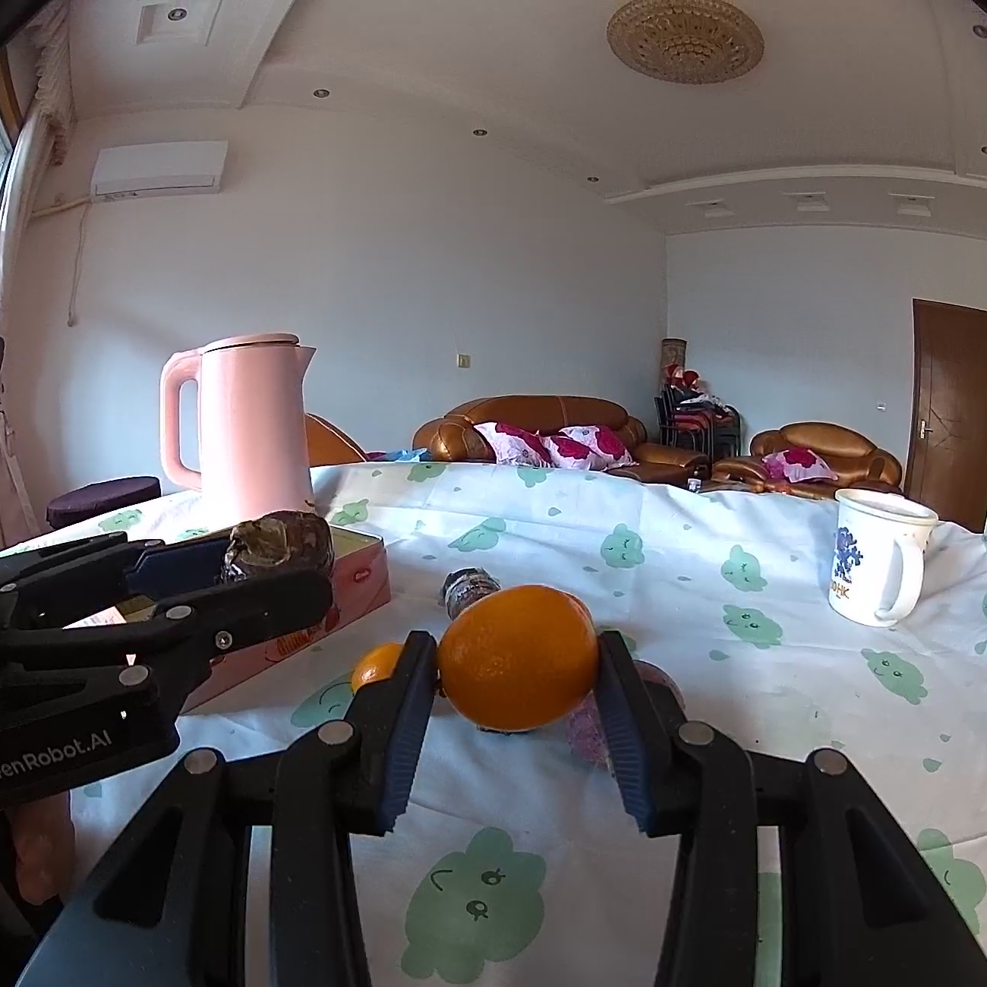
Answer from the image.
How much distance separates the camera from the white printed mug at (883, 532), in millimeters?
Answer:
Approximately 268 millimeters
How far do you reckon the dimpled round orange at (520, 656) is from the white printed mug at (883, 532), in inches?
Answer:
Approximately 12.7 inches
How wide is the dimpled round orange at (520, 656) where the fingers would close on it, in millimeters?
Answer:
Approximately 38 millimeters
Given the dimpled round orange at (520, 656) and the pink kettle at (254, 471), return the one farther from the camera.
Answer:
The pink kettle
